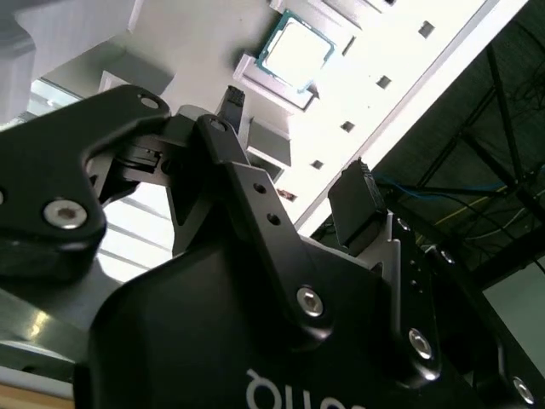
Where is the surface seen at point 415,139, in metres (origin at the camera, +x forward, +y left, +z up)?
(1.158, -0.497, 0.220)

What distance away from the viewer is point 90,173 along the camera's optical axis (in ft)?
0.259

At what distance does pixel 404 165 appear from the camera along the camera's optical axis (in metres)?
1.221

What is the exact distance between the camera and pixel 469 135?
44.11 inches

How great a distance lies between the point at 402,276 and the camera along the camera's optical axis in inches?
3.61

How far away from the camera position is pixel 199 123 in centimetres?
11.0

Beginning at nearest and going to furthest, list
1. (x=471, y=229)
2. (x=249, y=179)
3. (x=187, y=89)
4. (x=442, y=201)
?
(x=249, y=179) < (x=187, y=89) < (x=442, y=201) < (x=471, y=229)

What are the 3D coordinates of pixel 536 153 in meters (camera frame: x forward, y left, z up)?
(1.193, -0.953, 0.177)

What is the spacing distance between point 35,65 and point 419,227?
1430mm

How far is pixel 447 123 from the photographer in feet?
3.668

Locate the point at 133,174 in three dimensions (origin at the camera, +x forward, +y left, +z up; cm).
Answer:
(10.0, 4.1, 0.9)

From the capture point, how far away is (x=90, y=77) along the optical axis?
231 mm

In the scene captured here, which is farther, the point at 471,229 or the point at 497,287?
the point at 471,229

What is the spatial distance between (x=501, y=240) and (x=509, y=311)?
432mm

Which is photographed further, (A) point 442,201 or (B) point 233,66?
(A) point 442,201

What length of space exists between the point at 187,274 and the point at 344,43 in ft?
0.616

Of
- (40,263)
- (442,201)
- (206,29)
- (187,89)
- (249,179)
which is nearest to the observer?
(40,263)

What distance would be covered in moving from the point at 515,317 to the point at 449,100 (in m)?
0.743

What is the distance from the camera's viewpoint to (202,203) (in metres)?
0.101

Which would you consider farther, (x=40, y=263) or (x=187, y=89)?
(x=187, y=89)

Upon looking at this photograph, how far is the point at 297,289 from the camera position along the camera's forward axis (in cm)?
7.0

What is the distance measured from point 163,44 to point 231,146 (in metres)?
0.150

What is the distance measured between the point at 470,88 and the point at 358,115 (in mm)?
1014
